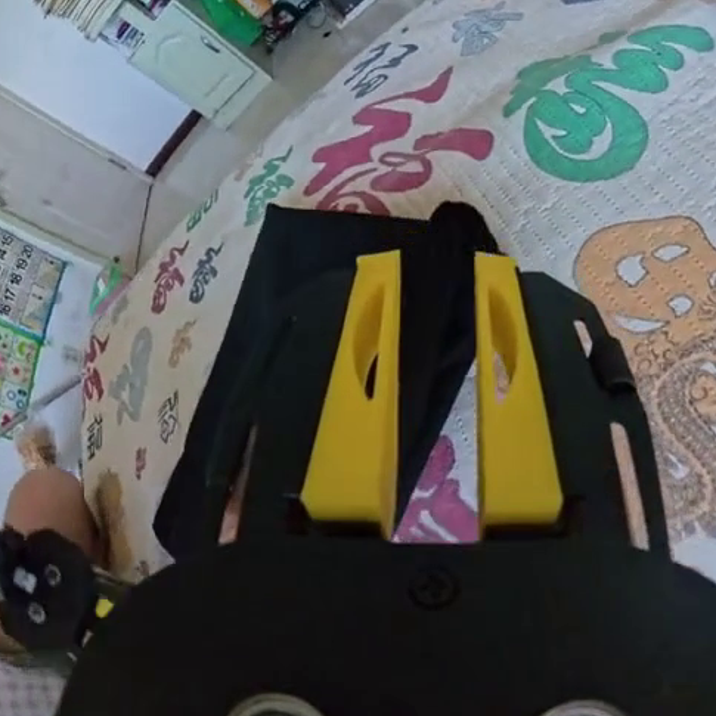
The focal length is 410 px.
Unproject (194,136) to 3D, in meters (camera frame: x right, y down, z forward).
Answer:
(-1.320, -1.593, 2.761)

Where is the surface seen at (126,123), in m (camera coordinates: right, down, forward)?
(-1.860, -1.642, 2.601)

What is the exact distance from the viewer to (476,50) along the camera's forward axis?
378mm

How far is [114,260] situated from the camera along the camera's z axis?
2544 millimetres

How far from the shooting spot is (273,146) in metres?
0.631

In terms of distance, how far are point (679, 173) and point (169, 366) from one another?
2.325 ft

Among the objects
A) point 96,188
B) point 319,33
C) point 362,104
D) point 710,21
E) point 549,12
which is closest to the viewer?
point 710,21

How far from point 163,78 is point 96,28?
49.4cm

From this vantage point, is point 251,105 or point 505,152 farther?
point 251,105

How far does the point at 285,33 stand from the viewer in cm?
220.9

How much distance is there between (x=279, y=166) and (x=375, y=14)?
170.6cm

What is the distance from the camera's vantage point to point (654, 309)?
0.225 m

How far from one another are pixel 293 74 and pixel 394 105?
197.9cm

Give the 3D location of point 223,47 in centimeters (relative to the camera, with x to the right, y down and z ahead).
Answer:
(-83.4, -163.8, 183.0)

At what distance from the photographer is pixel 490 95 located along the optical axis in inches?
13.69

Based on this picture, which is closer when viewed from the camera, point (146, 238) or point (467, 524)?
point (467, 524)

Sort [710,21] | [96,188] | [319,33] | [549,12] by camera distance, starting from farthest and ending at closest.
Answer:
[96,188]
[319,33]
[549,12]
[710,21]

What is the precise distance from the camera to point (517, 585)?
1.96 inches

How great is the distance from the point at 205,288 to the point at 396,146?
0.378m

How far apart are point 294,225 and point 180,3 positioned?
2.186 meters

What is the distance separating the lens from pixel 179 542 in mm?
445

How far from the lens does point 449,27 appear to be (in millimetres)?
423
